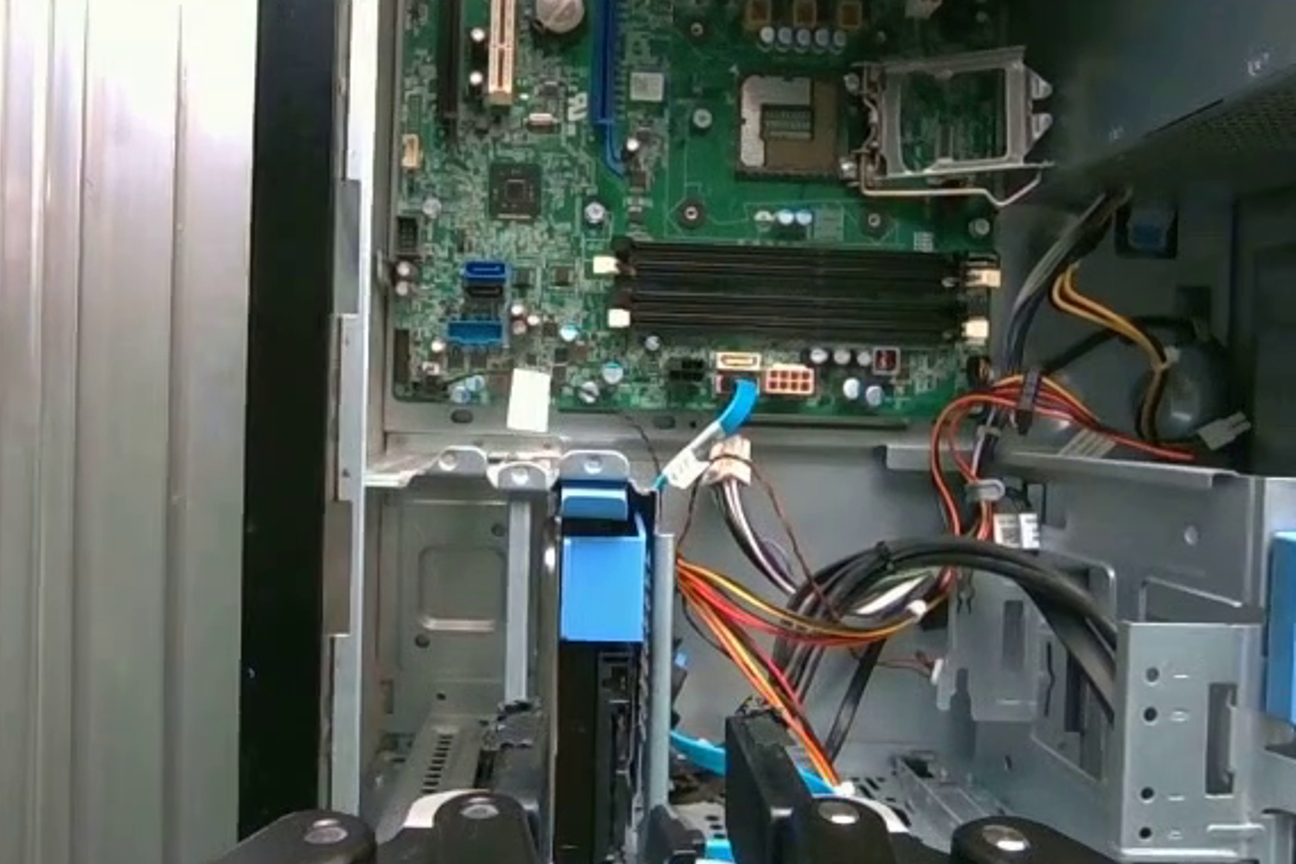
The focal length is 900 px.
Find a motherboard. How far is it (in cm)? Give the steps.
Pixel: (721, 121)
Endpoints: (399, 120), (1035, 145)
Apparent size = √((1035 − 399)² + (145 − 120)²) = 636 px
Actual size ≈ 24.8 cm
Distance from the camera = focal length × actual size / apparent size = 900 × 24.8 / 636 = 35.1 cm
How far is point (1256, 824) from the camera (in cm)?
22.4
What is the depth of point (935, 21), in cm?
36.1
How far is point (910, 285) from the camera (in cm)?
36.0
